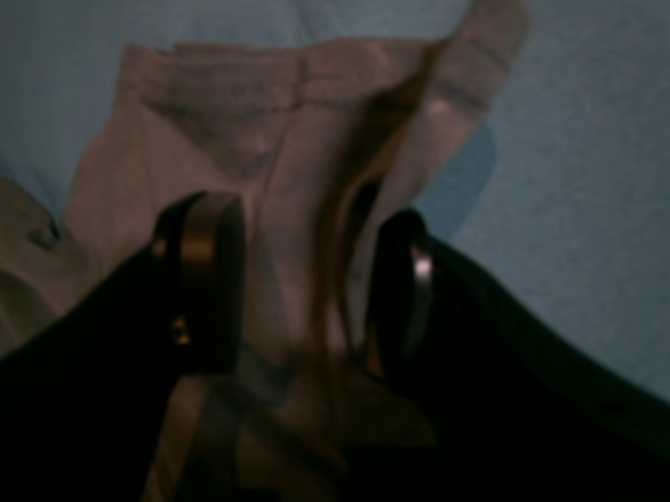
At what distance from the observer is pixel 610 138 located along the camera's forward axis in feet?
0.30

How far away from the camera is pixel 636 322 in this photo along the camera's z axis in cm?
9.2

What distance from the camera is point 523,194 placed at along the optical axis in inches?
3.87

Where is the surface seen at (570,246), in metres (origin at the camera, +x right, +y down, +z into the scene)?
(0.051, -0.001, 0.095)

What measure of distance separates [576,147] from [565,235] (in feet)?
0.06

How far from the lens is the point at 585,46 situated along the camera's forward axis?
0.09 m

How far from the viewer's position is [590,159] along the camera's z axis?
0.303 feet

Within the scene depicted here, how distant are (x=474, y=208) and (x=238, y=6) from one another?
0.10 m

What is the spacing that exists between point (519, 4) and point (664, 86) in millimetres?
35

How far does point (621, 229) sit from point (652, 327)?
0.02m

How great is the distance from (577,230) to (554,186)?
0.035 feet

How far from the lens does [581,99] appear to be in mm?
93

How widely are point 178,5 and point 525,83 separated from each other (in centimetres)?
11.7

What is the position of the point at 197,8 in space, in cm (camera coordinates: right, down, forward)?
(-4.7, -8.2, 13.9)

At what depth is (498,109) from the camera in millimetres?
99

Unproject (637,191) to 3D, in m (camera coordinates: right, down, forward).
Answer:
(0.060, -0.012, 0.089)

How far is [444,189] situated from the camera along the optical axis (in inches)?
3.92

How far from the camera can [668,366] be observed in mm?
90
